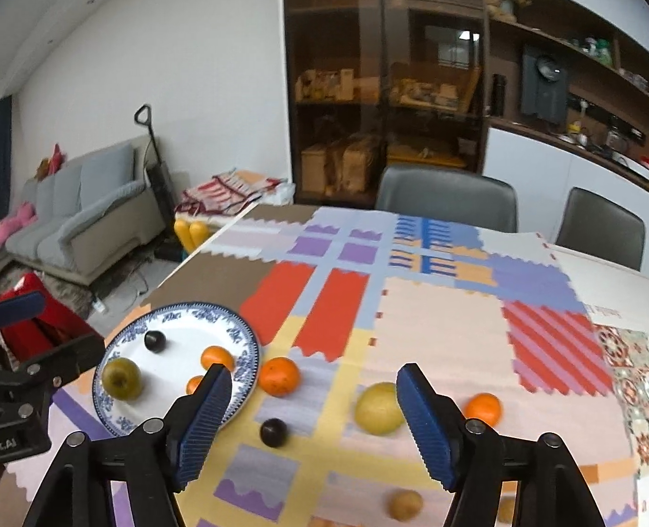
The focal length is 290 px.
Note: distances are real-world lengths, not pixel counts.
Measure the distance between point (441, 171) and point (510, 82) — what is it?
100.4 cm

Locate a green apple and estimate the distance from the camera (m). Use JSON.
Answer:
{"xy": [120, 378], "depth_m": 0.231}

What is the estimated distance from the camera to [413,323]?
356 mm

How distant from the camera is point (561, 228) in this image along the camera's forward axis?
2.183 feet

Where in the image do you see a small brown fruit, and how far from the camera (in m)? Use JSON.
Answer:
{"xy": [405, 505], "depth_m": 0.156}

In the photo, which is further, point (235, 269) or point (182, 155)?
point (182, 155)

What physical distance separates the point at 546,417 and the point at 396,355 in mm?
200

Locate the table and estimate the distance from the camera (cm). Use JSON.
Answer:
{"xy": [441, 321], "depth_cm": 35.8}

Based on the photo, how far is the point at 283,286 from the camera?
0.426m

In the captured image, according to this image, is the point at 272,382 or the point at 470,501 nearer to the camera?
the point at 470,501

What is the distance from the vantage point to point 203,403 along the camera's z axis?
0.080 metres

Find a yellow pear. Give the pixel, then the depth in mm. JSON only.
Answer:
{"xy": [377, 408], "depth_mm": 217}

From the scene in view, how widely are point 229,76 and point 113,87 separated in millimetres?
1148

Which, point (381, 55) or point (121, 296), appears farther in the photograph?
point (121, 296)

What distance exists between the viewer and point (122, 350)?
0.976 ft

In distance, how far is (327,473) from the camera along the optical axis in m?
0.201

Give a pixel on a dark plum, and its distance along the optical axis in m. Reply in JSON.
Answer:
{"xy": [155, 340], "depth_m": 0.300}

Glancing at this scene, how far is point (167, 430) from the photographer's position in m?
0.066

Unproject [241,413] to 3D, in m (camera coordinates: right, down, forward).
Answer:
(-0.081, 0.146, 0.250)

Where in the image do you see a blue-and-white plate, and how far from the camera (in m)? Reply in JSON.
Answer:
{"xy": [243, 331], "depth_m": 0.330}

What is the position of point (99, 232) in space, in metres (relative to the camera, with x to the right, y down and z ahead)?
(-1.379, -0.229, 1.402)

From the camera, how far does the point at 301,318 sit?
36.9 centimetres

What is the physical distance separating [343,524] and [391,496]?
46 mm
